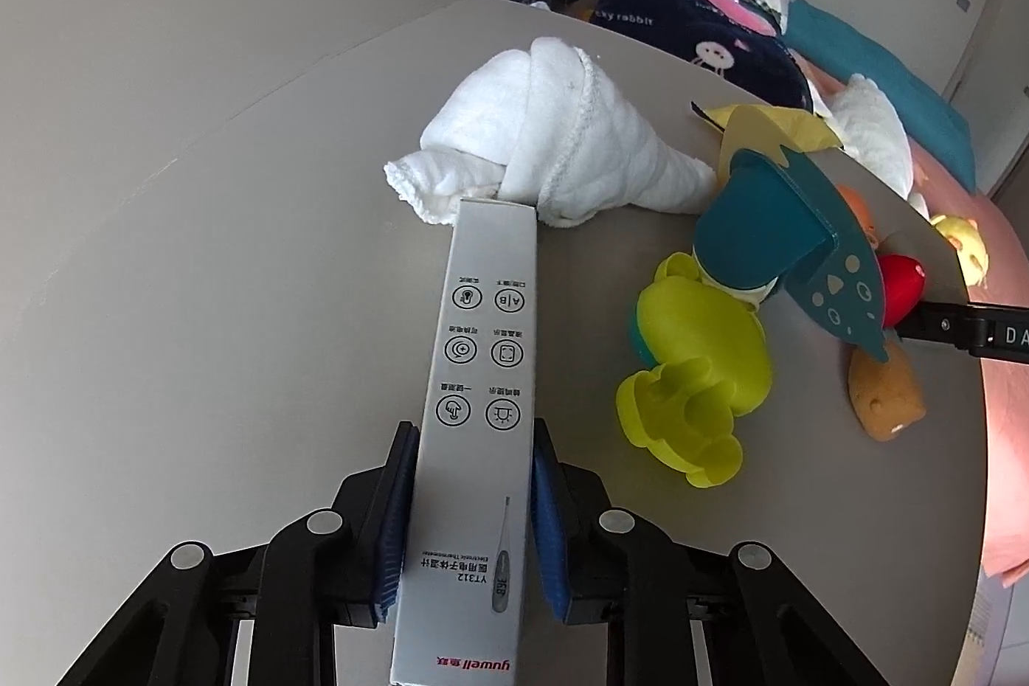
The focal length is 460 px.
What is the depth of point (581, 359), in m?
0.15
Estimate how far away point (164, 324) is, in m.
0.14
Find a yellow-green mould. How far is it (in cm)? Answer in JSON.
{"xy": [694, 368], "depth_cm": 11.8}
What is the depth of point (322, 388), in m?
0.14
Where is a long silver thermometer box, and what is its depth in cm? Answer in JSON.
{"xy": [476, 338], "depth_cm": 11.7}
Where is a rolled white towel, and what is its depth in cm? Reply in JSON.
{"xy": [546, 139], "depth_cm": 13.1}
